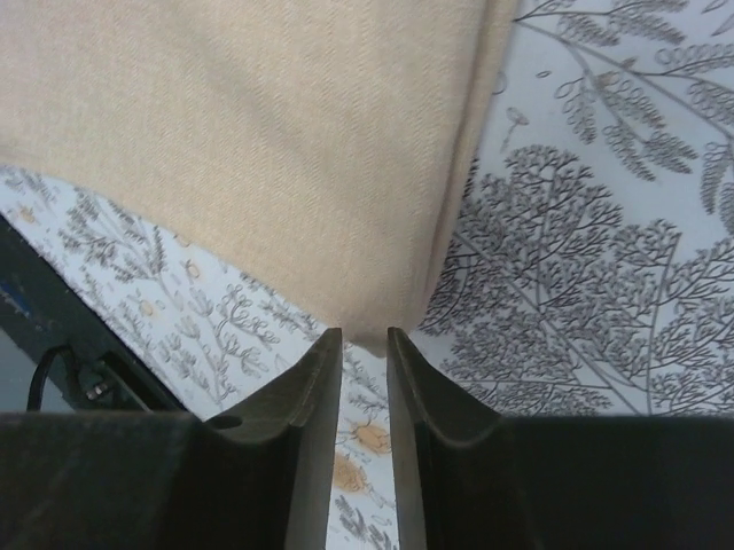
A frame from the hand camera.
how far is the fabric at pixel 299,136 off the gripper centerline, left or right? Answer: 0.9 in to the left
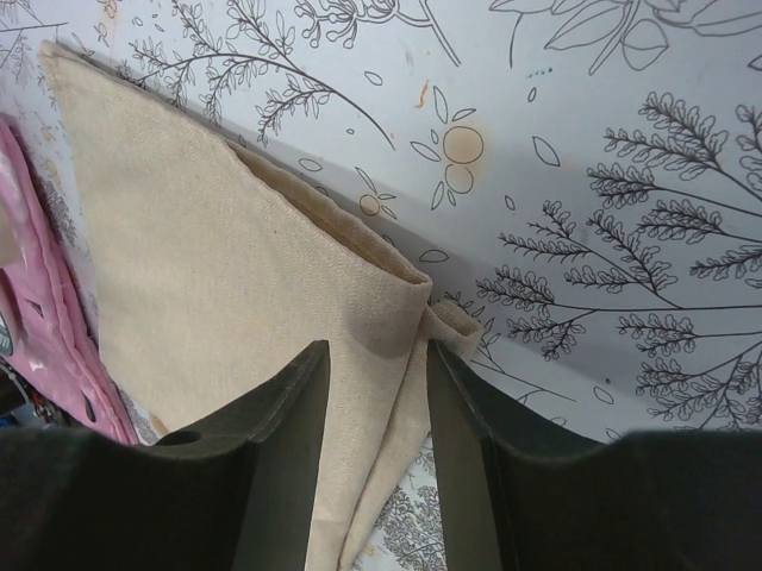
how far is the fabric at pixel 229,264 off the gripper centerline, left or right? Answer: 2.8 in to the left
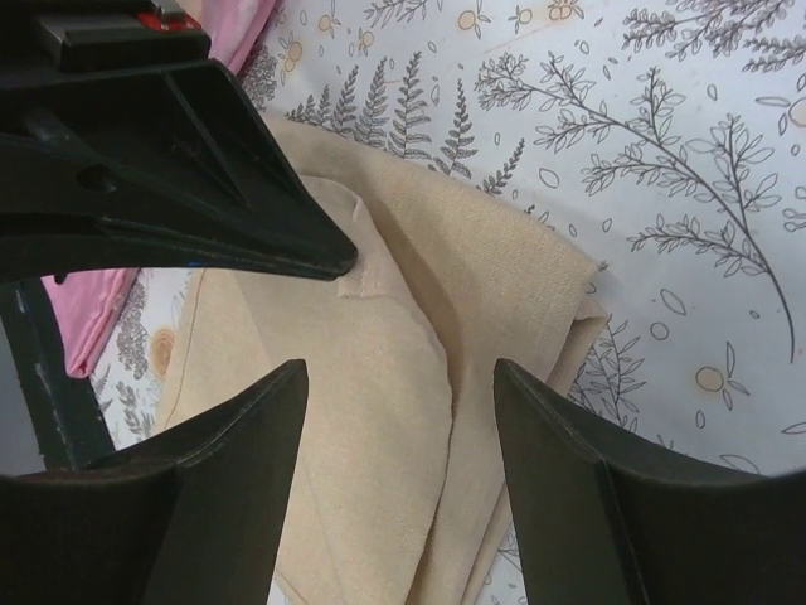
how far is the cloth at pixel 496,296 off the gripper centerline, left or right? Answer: 1.4 in to the right
